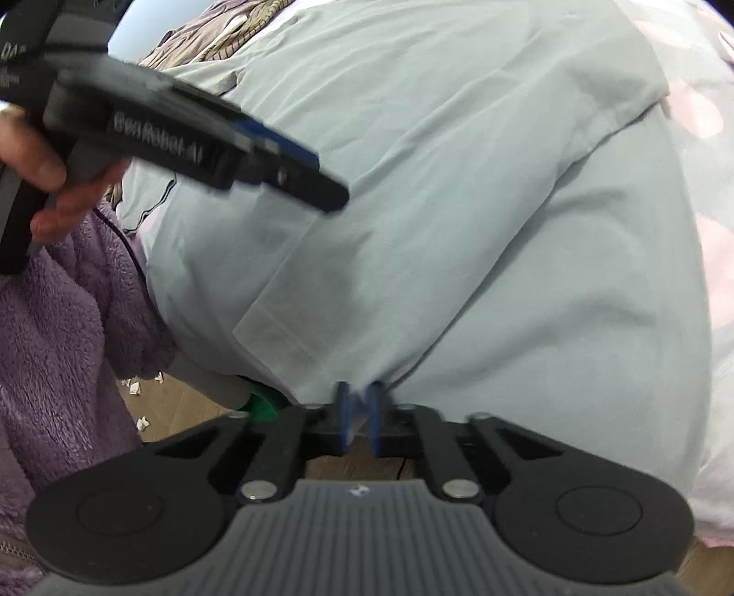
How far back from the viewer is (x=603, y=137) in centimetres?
15.3

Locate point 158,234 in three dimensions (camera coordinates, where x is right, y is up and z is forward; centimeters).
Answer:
(-20.1, 7.4, 29.1)

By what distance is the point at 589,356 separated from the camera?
12.6cm

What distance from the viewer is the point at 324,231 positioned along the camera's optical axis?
0.668 ft

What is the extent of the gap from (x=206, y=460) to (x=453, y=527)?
0.051m

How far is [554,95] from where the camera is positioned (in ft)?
0.565

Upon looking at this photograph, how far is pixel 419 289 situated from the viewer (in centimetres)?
16.9

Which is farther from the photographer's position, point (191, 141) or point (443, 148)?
point (443, 148)

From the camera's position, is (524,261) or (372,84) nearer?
(524,261)

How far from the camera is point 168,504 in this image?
0.151ft

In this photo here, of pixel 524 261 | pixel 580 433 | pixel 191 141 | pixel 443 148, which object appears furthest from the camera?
pixel 443 148

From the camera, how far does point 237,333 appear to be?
0.213 metres

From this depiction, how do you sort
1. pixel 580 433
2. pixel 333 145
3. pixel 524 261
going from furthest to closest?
pixel 333 145 > pixel 524 261 > pixel 580 433

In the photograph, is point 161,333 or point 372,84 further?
point 161,333

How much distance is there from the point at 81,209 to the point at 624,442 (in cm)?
28.6

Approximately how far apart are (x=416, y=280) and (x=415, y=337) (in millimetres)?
29

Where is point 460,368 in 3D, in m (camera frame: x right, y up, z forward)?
(0.045, -0.027, 0.151)

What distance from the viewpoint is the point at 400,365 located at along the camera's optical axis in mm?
163

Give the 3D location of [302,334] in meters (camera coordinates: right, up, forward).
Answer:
(-0.034, -0.014, 0.193)

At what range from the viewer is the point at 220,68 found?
0.345m

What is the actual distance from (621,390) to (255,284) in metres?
0.215

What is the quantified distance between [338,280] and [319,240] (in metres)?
0.031

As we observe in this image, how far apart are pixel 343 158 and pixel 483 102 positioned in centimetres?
10.5
